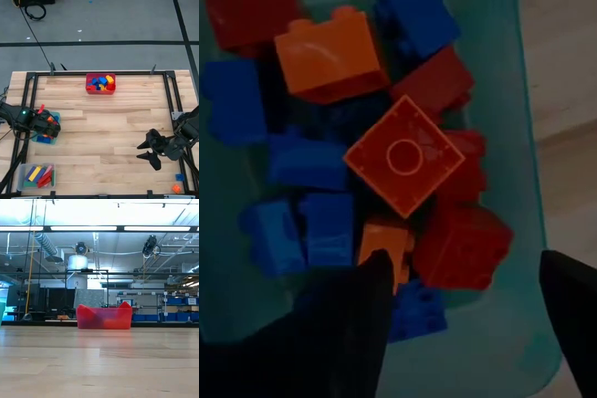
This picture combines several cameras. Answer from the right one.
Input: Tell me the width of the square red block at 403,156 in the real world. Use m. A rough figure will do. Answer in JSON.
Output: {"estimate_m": 0.03}
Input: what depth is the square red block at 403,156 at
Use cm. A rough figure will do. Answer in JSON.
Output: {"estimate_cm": 13}
